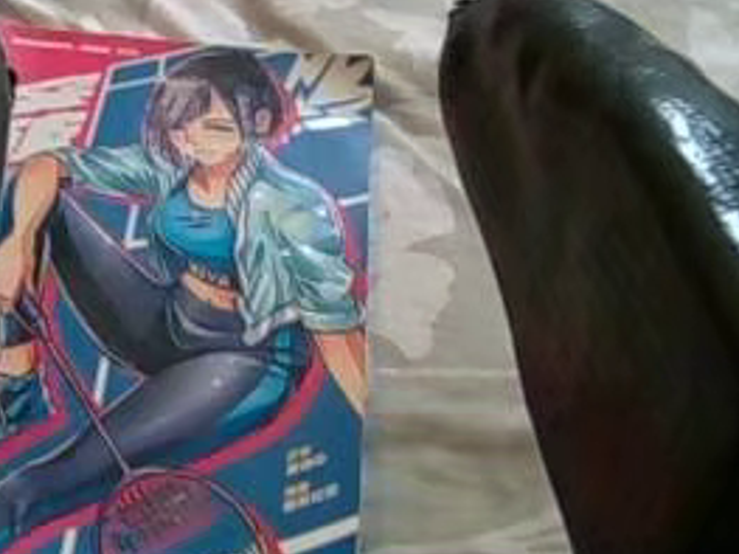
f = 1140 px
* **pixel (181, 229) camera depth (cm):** 35.8
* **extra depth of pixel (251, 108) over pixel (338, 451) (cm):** 8.2
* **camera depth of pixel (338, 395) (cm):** 32.7
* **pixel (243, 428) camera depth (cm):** 31.8
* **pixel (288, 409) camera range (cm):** 32.3
